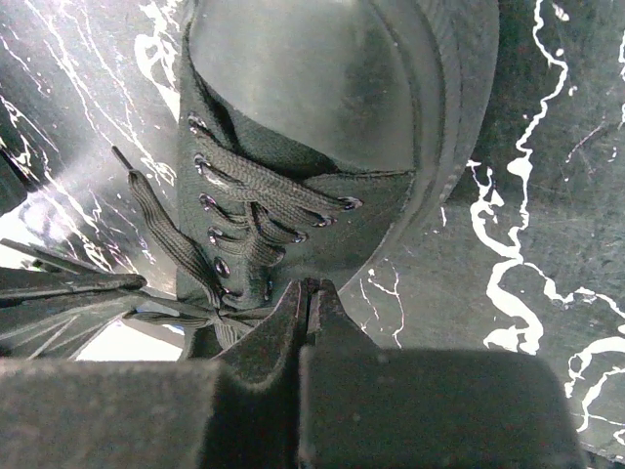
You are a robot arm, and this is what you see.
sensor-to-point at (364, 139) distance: 0.10 metres
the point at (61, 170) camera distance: 0.30 metres
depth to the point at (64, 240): 0.40 metres
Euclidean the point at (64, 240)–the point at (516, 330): 0.39 metres
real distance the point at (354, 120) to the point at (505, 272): 0.10 metres
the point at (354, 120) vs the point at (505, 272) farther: the point at (505, 272)
